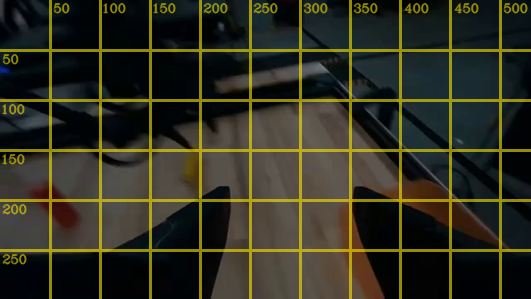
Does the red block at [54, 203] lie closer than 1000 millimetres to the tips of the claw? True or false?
True
